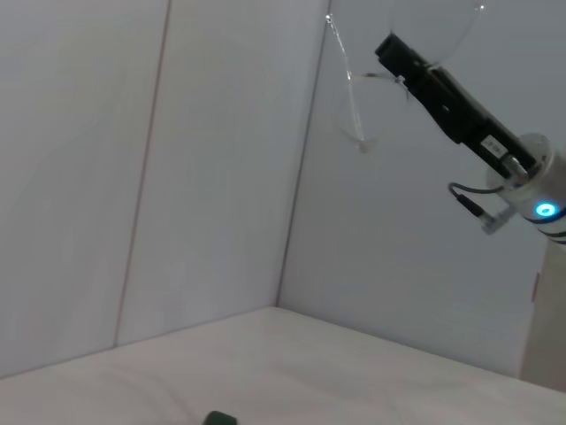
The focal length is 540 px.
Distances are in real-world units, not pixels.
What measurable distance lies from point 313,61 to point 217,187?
1.048ft

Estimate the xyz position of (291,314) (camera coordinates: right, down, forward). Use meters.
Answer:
(0.025, 0.170, 0.918)

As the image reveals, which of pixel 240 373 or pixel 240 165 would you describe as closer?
pixel 240 373

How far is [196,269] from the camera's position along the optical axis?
71.7cm

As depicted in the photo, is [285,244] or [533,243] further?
[285,244]

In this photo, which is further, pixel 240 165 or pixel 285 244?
pixel 285 244

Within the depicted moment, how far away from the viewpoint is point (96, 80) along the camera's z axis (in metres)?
0.506

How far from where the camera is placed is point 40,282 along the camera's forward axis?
49.6 cm

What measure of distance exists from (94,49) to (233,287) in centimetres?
42.2

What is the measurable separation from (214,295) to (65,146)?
344 mm

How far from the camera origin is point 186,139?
0.643 meters

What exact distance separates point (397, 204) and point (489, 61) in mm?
251

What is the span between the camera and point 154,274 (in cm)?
63.9

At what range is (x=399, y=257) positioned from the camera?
2.837 ft

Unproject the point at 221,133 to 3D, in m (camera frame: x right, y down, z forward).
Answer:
(-0.073, -0.108, 0.707)

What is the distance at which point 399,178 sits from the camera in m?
0.865

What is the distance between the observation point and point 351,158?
899 millimetres

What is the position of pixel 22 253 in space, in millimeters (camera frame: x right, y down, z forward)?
(-221, 34, 473)

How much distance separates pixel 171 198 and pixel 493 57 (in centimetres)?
52.4

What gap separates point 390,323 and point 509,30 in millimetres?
479

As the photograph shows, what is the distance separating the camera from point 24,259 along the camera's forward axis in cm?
47.6

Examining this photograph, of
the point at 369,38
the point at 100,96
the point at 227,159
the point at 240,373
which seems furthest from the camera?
the point at 369,38

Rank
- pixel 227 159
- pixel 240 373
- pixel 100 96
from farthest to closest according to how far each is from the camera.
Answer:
pixel 227 159
pixel 240 373
pixel 100 96
